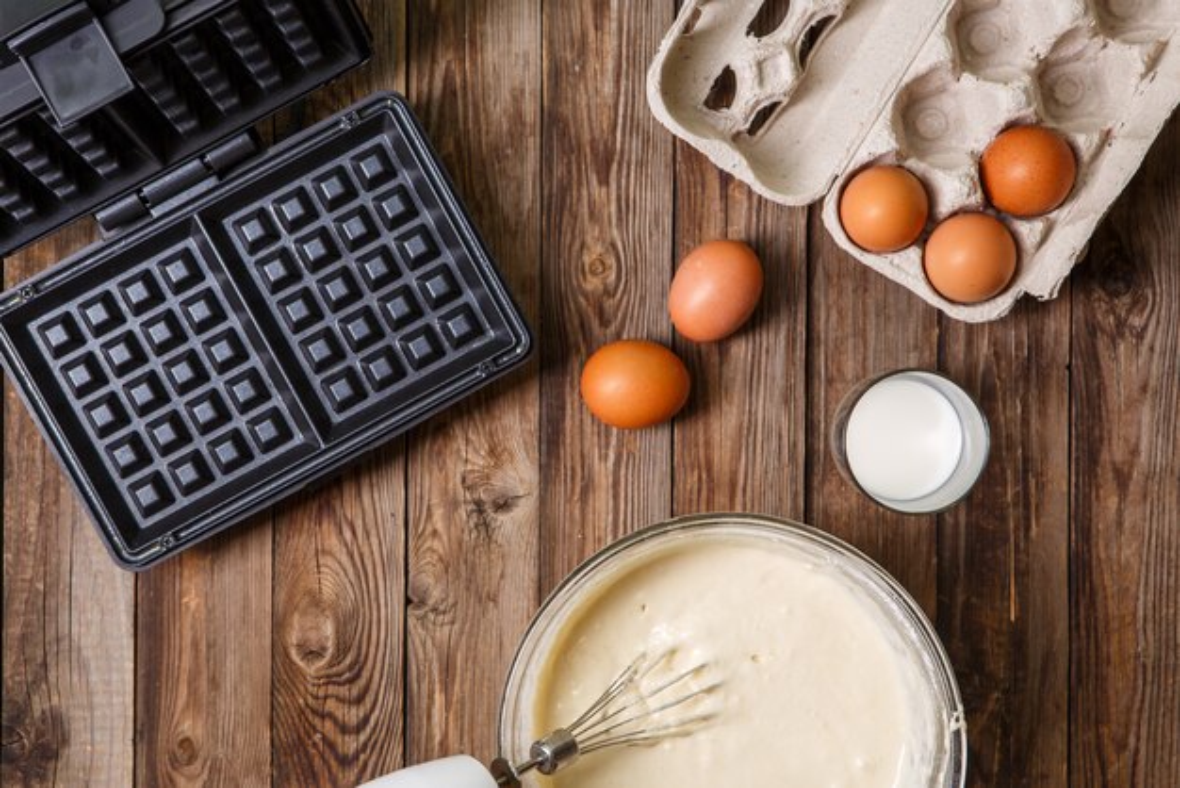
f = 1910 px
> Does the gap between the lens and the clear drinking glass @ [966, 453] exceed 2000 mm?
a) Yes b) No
b
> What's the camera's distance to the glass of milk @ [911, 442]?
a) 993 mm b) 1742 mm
a
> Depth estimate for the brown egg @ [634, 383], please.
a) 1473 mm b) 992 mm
b
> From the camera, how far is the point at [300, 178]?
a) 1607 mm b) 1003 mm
b
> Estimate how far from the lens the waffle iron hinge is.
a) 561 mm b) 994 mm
b
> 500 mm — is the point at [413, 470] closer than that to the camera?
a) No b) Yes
a
